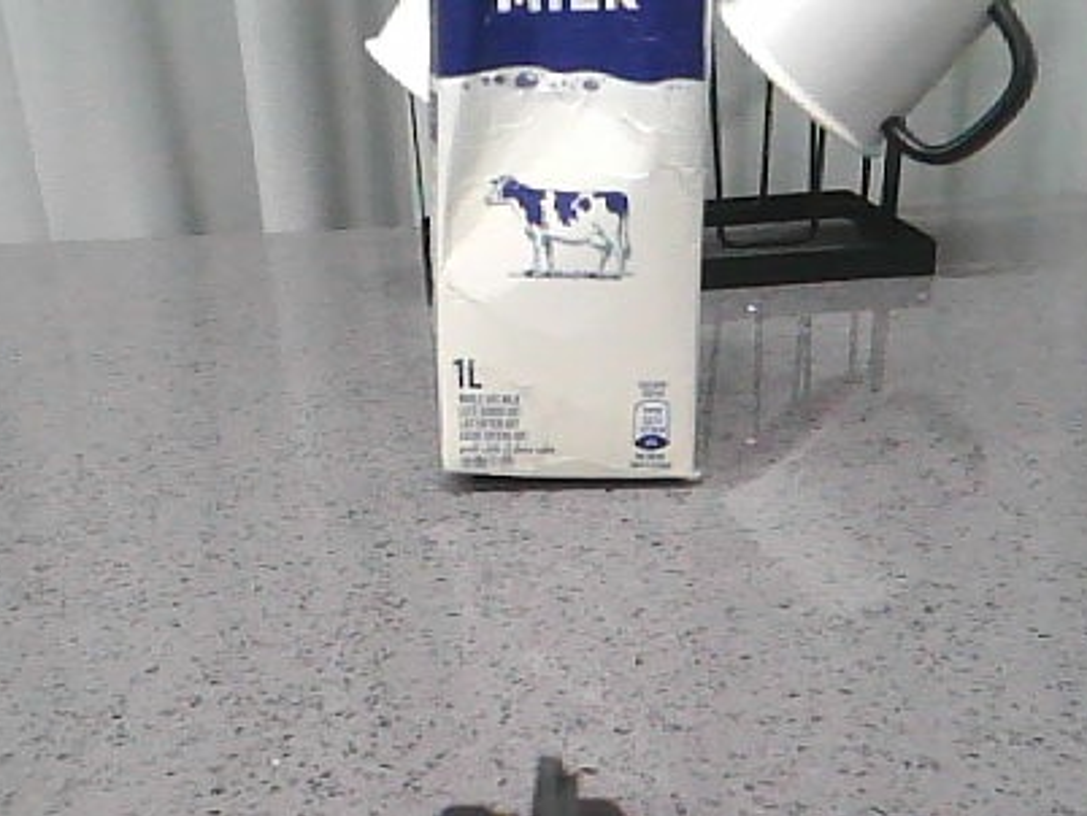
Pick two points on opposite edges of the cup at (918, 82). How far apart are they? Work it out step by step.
Physical size ≈ 10.0 cm
Edges: (774, 82), (1034, 82)
Size in pixels = 1034 - 774 = 260 px
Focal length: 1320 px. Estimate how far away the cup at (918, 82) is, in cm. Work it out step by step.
Distance = focal length × physical size / size in pixels = 1320 × 10.0 / 260 = 50.8 cm
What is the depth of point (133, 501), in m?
0.399
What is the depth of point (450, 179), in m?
0.351
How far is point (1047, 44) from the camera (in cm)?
73.7
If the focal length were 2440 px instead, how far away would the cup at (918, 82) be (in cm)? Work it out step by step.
Distance = focal length × physical size / size in pixels = 2440 × 10.0 / 260 = 93.8 cm
